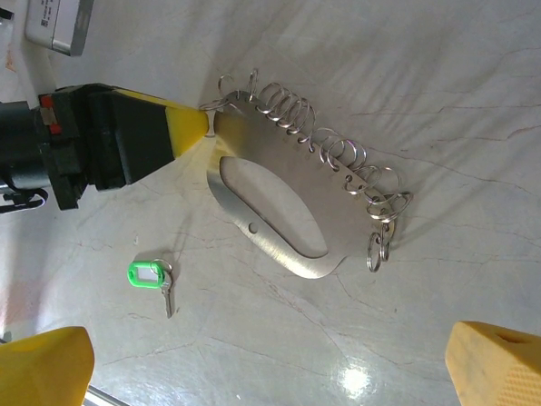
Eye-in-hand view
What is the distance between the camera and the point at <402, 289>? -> Approximately 0.206 meters.
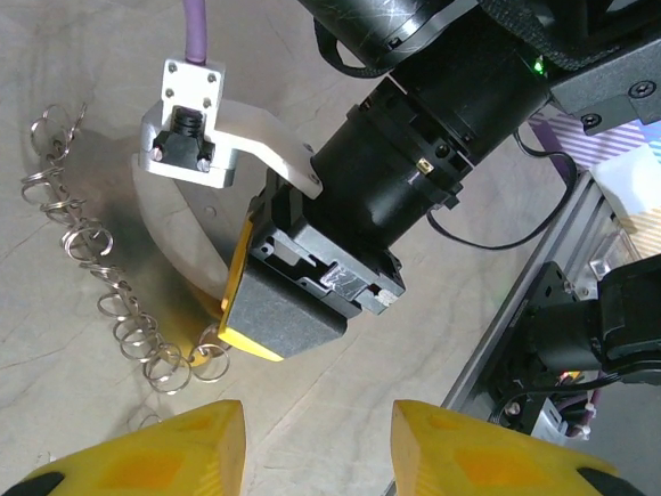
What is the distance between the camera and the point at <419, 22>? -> Approximately 0.151 meters.
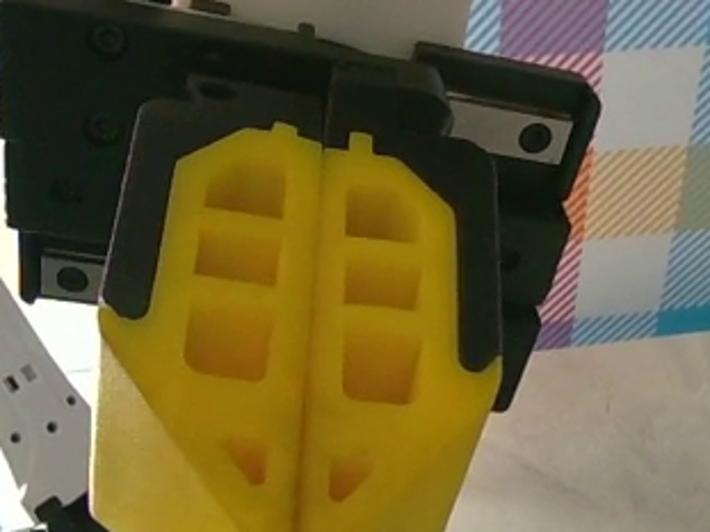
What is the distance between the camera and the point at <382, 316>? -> Approximately 0.114 meters.
